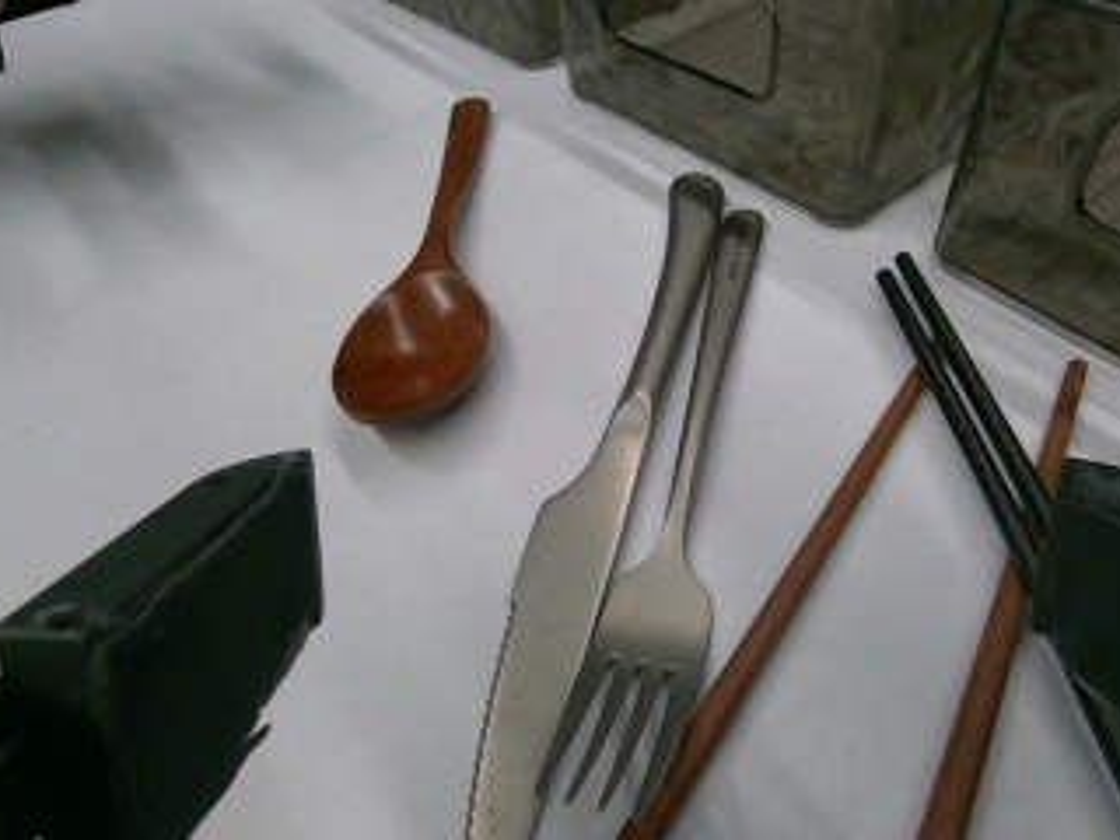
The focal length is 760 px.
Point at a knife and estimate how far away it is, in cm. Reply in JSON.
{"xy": [565, 568], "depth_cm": 16.8}
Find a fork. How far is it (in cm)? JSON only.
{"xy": [652, 635], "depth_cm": 15.6}
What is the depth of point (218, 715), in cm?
6.7
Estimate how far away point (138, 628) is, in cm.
5.7
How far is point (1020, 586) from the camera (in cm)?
15.4
